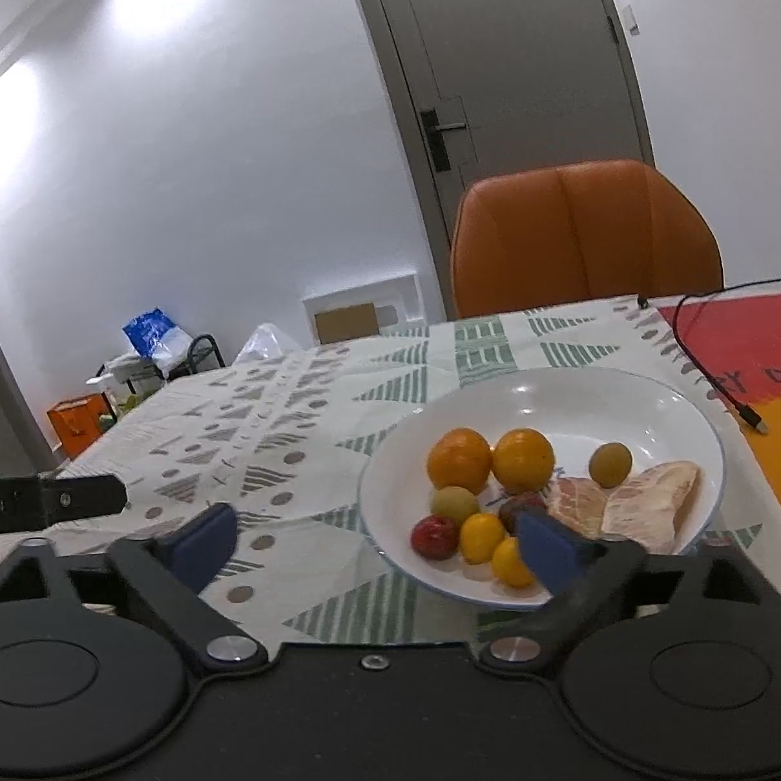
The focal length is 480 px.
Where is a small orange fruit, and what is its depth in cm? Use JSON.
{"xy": [459, 458], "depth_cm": 27.8}
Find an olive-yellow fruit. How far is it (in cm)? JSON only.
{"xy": [610, 462], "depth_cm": 25.1}
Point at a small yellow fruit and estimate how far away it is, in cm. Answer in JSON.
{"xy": [481, 531], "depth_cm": 23.4}
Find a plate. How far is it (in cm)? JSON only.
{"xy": [581, 409], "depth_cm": 31.0}
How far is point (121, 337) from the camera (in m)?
2.163
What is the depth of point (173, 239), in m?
1.886
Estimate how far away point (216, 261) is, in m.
1.904
